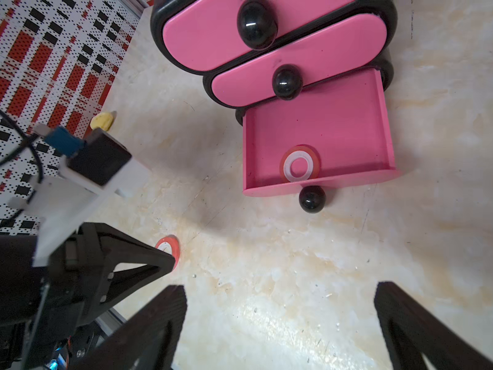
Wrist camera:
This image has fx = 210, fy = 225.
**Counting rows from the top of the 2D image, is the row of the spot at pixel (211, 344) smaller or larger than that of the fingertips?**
The row number is larger for the spot at pixel (211, 344).

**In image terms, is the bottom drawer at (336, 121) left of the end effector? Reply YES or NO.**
NO

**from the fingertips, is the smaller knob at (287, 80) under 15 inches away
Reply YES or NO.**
YES

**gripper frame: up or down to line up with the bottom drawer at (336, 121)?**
It's up.

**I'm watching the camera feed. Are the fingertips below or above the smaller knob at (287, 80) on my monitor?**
The fingertips appear below the smaller knob at (287, 80) in the photo.

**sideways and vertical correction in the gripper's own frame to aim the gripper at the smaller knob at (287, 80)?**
It's 0.8 centimeters right and 8.1 centimeters up.

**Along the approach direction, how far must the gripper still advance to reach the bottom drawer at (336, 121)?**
21.3 centimeters from the fingertips.

